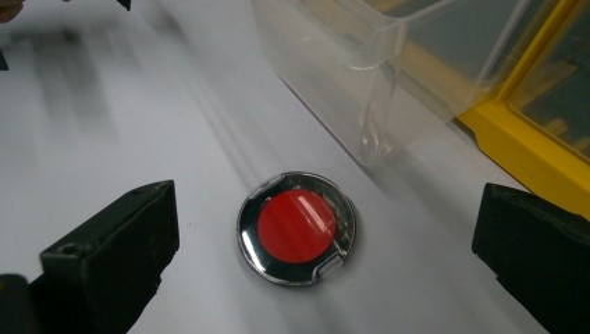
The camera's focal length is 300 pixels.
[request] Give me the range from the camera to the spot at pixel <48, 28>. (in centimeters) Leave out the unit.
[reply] 29.3
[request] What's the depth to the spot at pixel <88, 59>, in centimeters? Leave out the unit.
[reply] 26.3
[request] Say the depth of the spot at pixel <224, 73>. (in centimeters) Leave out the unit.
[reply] 24.0
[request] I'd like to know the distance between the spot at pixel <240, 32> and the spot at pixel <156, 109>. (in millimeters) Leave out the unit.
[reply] 106
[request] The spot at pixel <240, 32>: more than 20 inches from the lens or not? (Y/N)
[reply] N
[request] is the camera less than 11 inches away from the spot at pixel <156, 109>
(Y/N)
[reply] Y
